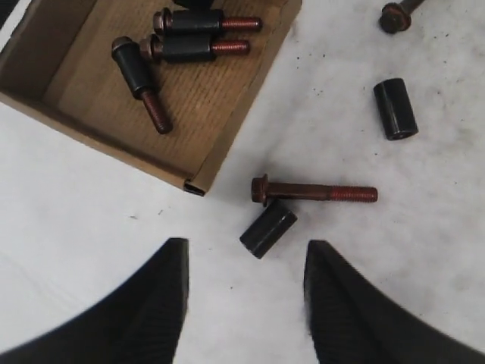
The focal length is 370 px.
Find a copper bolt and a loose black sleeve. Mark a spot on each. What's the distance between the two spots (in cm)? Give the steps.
Copper bolt: pixel (312, 192), depth ≈ 22.6 cm
Loose black sleeve: pixel (267, 228), depth ≈ 22.0 cm
Difference across the image ≈ 3.5 cm
Depth difference = 22.6 - 22.0 = 0.6 cm
Total distance = √(difference across the image² + depth difference²) = √(3.5² + 0.6²) = 3.6 cm
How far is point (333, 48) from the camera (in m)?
0.251
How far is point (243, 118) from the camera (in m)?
0.249
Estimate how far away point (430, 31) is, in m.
0.242
